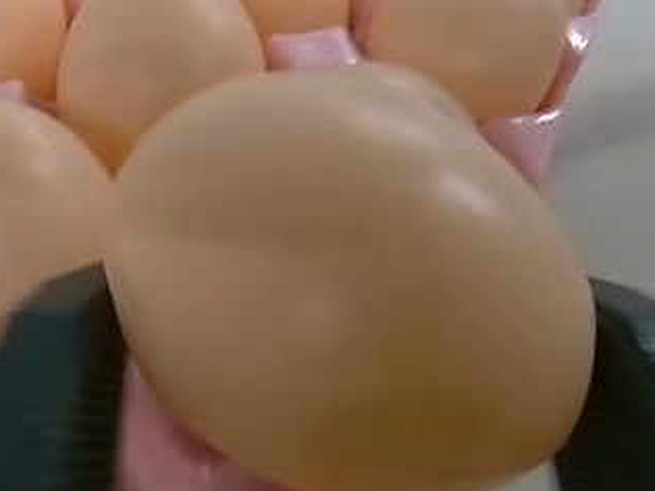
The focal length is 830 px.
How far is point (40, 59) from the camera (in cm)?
18.1
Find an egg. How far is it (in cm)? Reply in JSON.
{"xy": [352, 300], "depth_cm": 7.3}
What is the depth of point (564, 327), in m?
0.08
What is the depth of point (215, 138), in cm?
8.2
